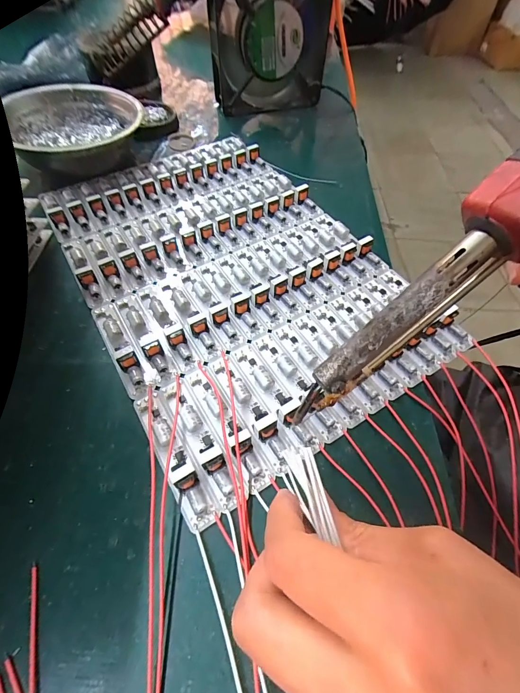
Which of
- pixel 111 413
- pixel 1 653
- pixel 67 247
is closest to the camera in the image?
pixel 1 653

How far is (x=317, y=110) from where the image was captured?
0.41 m

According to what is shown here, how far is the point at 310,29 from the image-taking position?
0.41m

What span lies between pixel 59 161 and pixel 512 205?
33.1 centimetres

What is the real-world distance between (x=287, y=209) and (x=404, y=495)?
8.76 inches

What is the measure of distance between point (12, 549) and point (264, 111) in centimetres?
46.7

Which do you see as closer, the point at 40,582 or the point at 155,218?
the point at 40,582

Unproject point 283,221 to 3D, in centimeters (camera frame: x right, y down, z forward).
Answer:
(1.9, -10.1, 26.3)

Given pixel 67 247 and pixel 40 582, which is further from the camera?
pixel 67 247

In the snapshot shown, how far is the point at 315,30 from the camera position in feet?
1.37

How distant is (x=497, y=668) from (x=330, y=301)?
7.08 inches

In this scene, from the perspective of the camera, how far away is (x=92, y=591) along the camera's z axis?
13.5 cm

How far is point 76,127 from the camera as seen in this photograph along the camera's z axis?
1.132ft

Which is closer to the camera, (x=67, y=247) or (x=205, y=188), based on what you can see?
(x=67, y=247)

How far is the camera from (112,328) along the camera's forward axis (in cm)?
19.8

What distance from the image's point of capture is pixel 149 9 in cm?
33.1

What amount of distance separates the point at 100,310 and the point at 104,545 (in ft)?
0.45

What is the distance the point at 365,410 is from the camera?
17.8 cm

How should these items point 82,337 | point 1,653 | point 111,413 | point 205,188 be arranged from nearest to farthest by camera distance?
1. point 1,653
2. point 111,413
3. point 82,337
4. point 205,188

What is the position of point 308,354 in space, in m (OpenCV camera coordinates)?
(0.028, 0.005, 0.189)

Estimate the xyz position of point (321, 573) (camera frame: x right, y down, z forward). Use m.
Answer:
(0.018, 0.065, 0.094)

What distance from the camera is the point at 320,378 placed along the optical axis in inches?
5.37

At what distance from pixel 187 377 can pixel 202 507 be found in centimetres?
7.0
